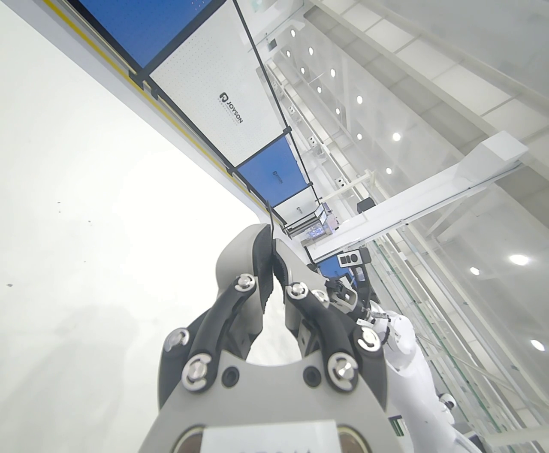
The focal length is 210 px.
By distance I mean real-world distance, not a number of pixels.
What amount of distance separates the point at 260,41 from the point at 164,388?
23.185 feet

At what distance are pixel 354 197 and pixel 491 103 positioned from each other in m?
2.639

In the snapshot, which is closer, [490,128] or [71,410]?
[71,410]

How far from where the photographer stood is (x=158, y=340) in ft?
0.715

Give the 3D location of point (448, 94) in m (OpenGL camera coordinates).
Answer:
(2.895, 2.380, -3.090)

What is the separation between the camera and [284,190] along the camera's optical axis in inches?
133.16

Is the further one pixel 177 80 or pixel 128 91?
pixel 177 80

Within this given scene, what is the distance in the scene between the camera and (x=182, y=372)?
2.58 inches

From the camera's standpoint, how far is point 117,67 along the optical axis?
151.5 centimetres

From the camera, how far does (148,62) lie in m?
1.622

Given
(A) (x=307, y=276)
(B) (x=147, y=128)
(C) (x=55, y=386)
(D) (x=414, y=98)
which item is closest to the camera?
(A) (x=307, y=276)

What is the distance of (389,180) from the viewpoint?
463.6cm

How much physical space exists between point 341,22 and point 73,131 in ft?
21.550

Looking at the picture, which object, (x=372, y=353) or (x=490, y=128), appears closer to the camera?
(x=372, y=353)

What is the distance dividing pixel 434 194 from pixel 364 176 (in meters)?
1.636

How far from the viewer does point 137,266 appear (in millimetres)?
240

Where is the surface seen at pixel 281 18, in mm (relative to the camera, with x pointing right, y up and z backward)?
(235, 5439, -4680)

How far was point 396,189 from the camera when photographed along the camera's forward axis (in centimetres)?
453.8

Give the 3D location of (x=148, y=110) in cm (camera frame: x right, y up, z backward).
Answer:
(-106.8, 112.2, -166.5)

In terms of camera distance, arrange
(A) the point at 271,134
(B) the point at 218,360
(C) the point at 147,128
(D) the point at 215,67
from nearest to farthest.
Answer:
(B) the point at 218,360, (C) the point at 147,128, (D) the point at 215,67, (A) the point at 271,134

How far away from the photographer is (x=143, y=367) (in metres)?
0.191

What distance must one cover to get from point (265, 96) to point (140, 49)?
1.129 m

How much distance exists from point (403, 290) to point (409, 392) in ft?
17.711
